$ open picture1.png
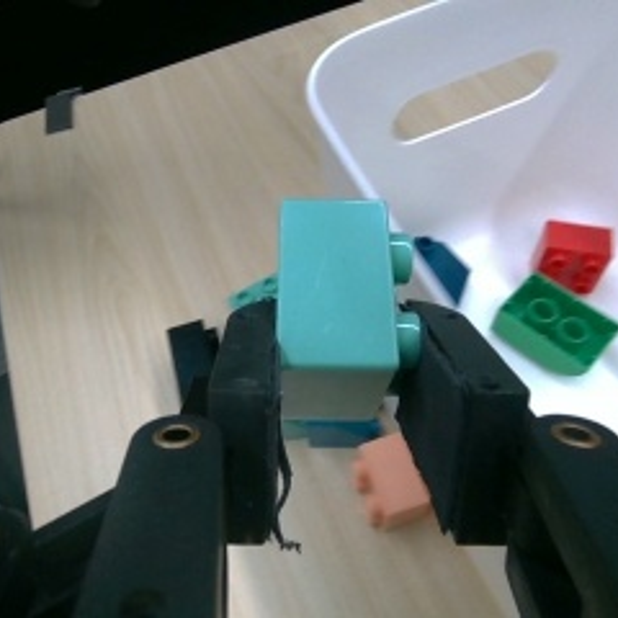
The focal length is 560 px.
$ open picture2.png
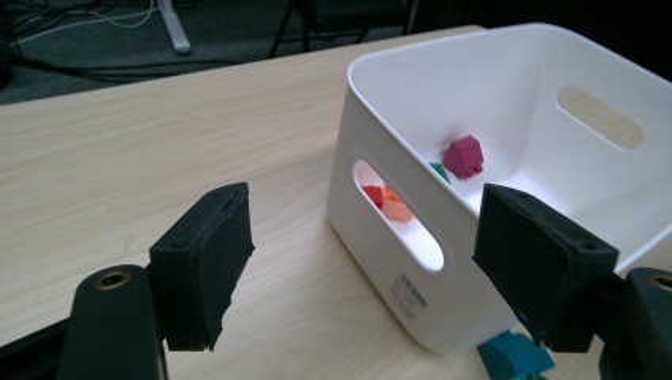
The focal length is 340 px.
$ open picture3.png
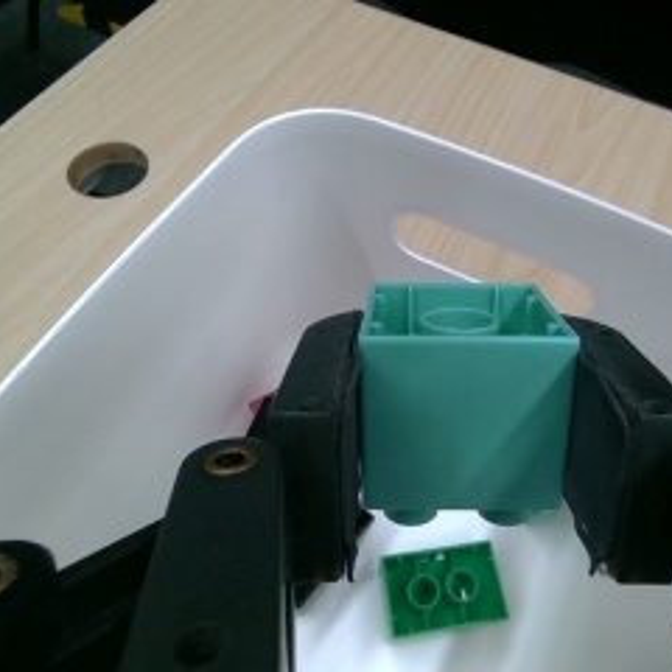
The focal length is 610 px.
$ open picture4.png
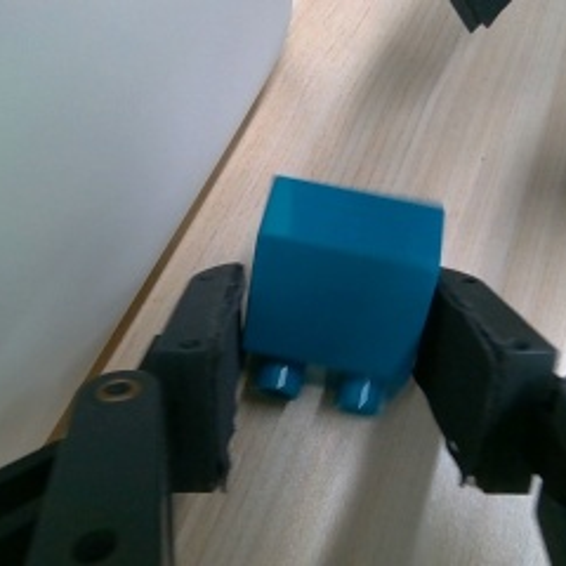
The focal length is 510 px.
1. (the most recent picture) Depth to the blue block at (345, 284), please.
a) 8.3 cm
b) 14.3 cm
a
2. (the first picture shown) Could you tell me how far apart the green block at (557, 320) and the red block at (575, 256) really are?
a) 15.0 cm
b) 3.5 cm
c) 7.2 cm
b
